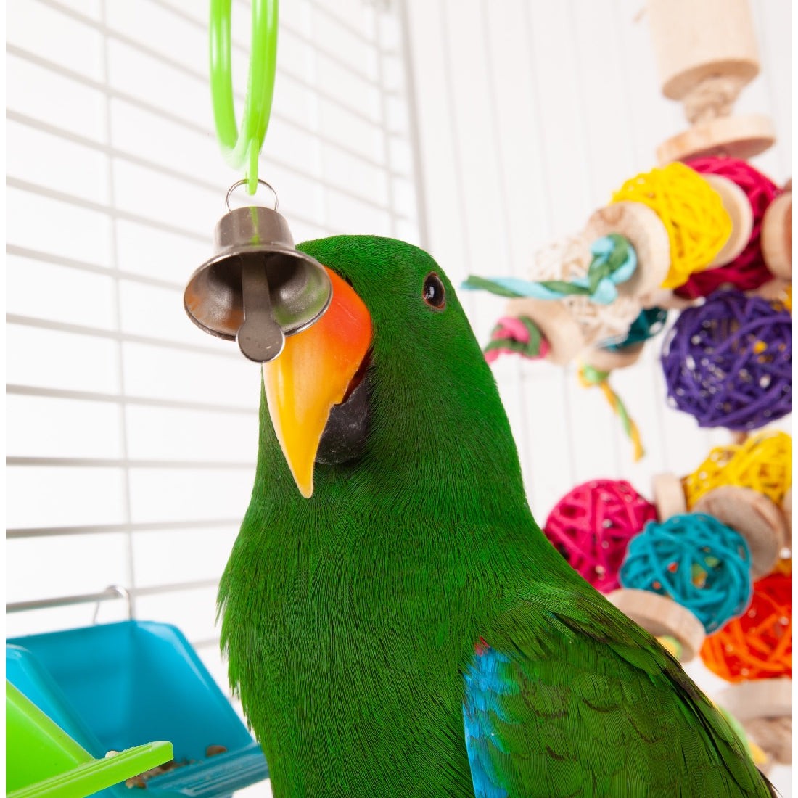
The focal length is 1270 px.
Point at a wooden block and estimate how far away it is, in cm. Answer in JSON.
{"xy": [720, 138], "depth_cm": 48.0}
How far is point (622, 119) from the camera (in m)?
0.60
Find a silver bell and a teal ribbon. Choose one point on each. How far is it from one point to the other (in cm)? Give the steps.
Silver bell: pixel (256, 284), depth: about 27.5 cm
Teal ribbon: pixel (590, 286), depth: about 43.5 cm
Offset in the image plane: about 9.7 cm
Depth offset = 43.5 - 27.5 = 16.0 cm
Distance = sqrt(offset in the image plane^2 + depth offset^2) = sqrt(9.7^2 + 16.0^2) = 18.7 cm
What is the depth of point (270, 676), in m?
0.32
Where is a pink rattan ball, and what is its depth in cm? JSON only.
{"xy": [598, 528], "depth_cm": 44.2}
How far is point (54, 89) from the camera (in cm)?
43.9
